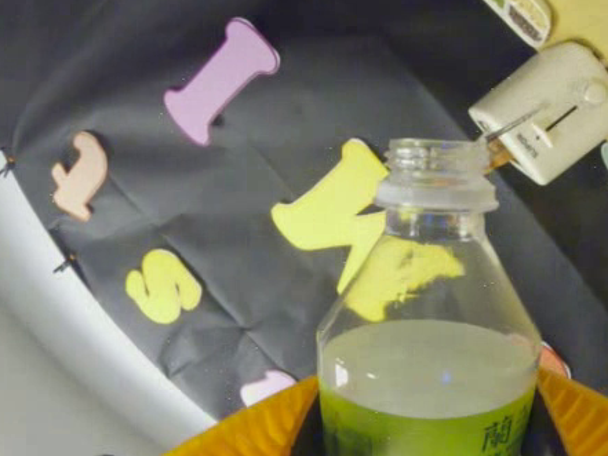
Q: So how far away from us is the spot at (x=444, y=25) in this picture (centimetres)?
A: About 65.6 centimetres from the camera.
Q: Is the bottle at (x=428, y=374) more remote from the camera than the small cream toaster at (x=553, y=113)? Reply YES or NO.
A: NO.
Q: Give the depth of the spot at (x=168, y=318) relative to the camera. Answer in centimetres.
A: Roughly 101.4 centimetres.
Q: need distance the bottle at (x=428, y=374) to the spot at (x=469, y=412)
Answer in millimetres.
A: Roughly 16 millimetres in a straight line.
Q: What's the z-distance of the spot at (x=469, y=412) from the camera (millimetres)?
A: It's 94 millimetres away.
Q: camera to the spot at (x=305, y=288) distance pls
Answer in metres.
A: Roughly 0.887 metres.
